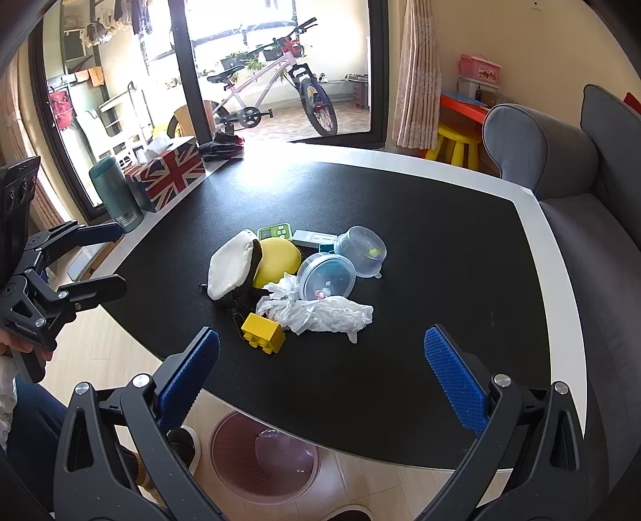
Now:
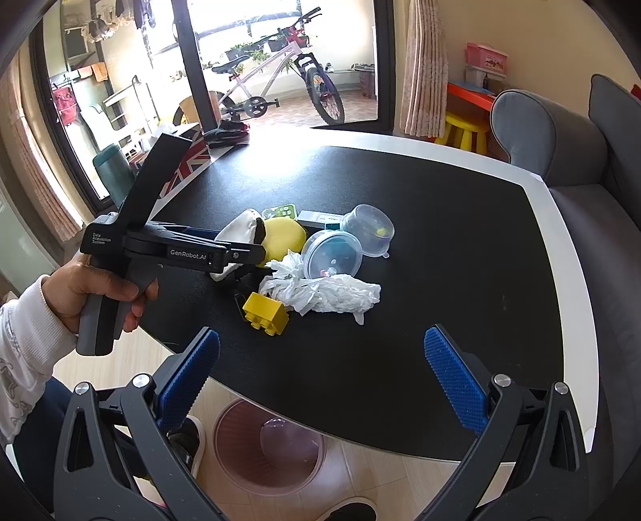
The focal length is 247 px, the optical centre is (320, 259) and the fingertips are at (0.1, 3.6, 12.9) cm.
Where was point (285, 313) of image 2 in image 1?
[282, 332]
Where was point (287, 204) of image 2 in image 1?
[282, 223]
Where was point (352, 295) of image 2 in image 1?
[346, 317]
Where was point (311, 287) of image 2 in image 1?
[307, 308]
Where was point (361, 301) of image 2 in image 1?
[355, 322]
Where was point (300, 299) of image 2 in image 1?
[296, 320]
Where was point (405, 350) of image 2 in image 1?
[396, 366]
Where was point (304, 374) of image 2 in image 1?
[300, 391]
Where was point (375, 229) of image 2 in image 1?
[367, 250]
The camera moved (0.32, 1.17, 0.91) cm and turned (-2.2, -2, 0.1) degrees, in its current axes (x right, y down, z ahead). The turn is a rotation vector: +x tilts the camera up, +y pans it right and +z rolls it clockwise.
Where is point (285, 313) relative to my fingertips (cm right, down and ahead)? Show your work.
Same point in image 1: (282, 332)
Lens distortion: small
With the camera's turn undone = (282, 332) rotated by (2.2, 2, -0.1) degrees = (291, 322)
Shift in y = 322 - 313 = 9 px, too small to triangulate
Depth by eye ≈ 21.6 cm
Right of the camera = (x - centre x) * depth / focal length = (285 - 320) * 21.6 / 247 = -3.1 cm
Down from the camera = (y - centre y) * depth / focal length = (313 - 259) * 21.6 / 247 = 4.7 cm
From the fingertips = (right, down, depth) - fingertips = (-3.1, 4.7, 21.6) - (0.1, 3.6, 12.9) = (-3.2, 1.1, 8.7) cm
Would closing now pinch that exact spot? no
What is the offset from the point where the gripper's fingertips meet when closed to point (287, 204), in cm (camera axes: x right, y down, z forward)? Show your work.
Same point in image 1: (282, 223)
Lens distortion: small
With the camera's turn undone = (282, 223) rotated by (2.2, 2, -0.1) degrees = (290, 214)
Shift in y = 214 - 204 = 10 px
Pixels from centre = 214 - 259 = -45 px
Depth = (focal length * move down - pixels from centre * move ahead) / shift = (247 * 1.17 - (-45) * 0.91) / 10 = (288.99 - (-40.95)) / 10 = 329.94 / 10 = 33.0 cm
Right of the camera ≈ -4.4 cm
Down from the camera ≈ -7.5 cm
From the fingertips = (right, down, depth) - fingertips = (-4.4, -7.5, 33.0) - (0.1, 3.6, 12.9) = (-4.5, -11.1, 20.1) cm
Would closing now pinch that exact spot? no
